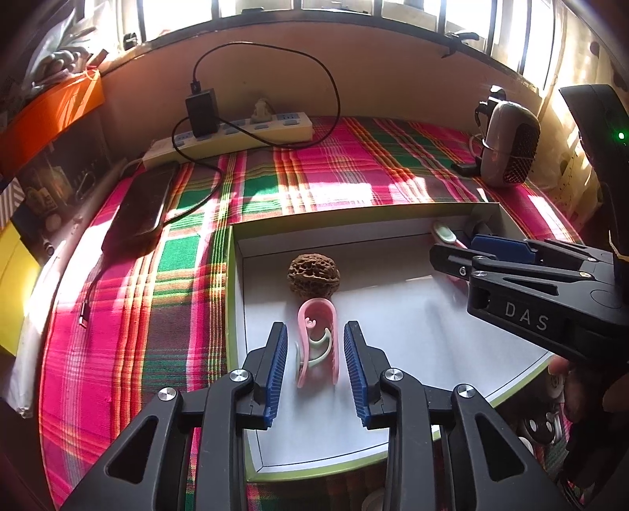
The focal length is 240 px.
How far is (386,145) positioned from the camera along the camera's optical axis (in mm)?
319

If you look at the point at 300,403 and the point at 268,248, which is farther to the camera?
the point at 268,248

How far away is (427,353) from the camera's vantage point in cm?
13.5

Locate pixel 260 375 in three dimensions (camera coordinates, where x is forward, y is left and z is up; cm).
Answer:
(8.0, 2.0, -3.9)

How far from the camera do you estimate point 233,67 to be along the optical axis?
291 mm

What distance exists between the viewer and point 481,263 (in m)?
0.101

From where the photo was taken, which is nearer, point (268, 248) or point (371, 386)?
point (371, 386)

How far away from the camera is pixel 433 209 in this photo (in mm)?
175

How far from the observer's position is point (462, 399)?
61 millimetres

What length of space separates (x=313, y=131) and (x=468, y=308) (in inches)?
13.47

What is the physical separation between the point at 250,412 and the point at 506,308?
10.1 centimetres

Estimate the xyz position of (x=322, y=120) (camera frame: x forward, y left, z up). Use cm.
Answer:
(37.7, -1.4, 26.2)

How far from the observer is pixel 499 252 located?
0.470 feet

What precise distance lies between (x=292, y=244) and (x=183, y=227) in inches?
4.43

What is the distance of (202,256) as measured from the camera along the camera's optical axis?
181 mm

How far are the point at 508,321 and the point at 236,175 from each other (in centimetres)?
28.0

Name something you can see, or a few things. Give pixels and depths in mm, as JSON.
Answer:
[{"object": "walnut", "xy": [313, 278], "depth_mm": 139}, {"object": "white tray", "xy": [452, 326], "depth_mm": 146}, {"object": "pink hook", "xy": [317, 342], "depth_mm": 127}]

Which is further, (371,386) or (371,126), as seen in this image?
(371,126)
